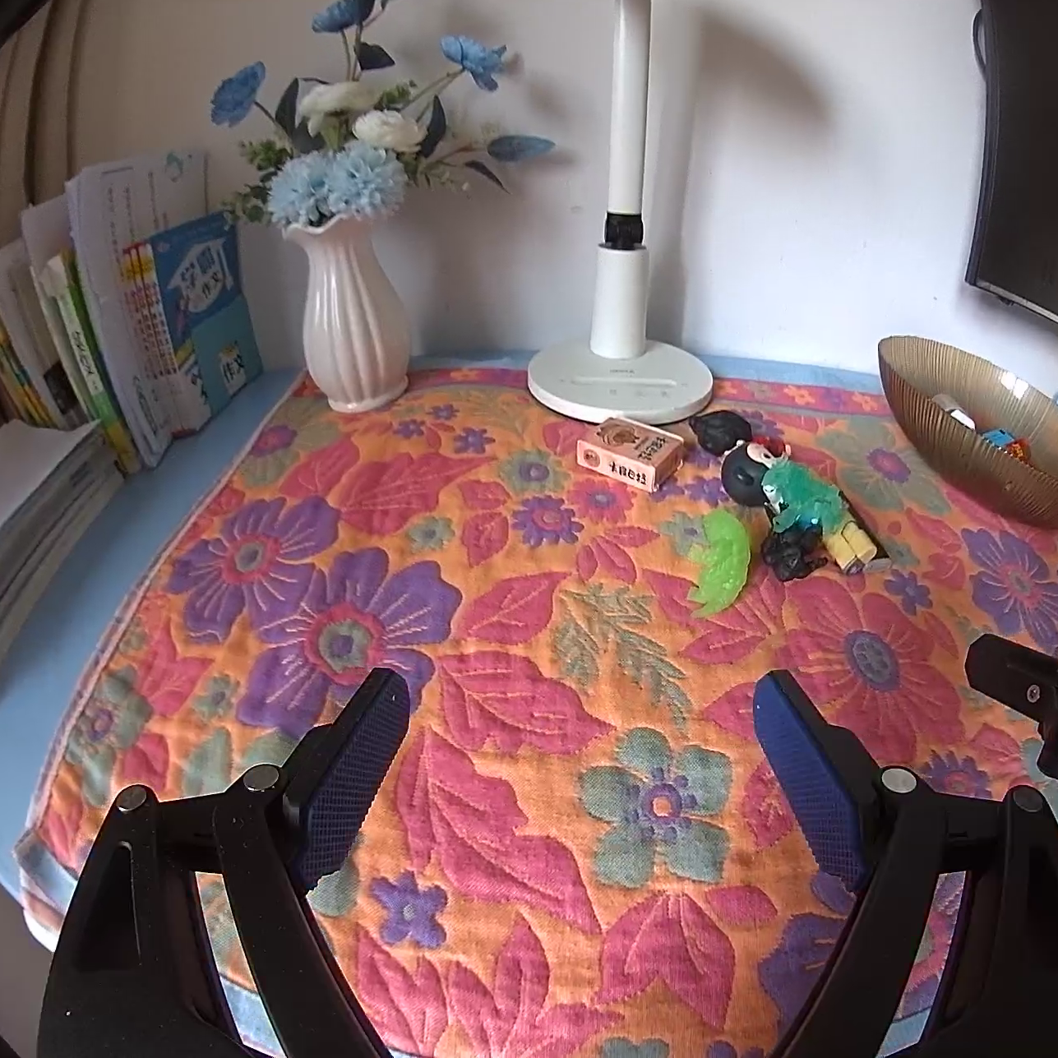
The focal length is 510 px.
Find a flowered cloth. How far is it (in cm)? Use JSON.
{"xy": [579, 866], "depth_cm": 14.6}
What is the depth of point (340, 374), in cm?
35.5
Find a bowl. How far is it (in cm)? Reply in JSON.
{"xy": [967, 462], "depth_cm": 26.3}
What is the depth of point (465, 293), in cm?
46.2
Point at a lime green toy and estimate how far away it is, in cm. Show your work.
Pixel: (726, 555)
Opposite edges: (715, 614), (727, 510)
Span in pixels = sqrt((727 - 715)^2 + (614 - 510)^2) = 105 px
Actual span: about 5.0 cm
Depth = focal length * actual span / span in pixels = 510 * 5.0 / 105 = 24.3 cm
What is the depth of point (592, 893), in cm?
13.8
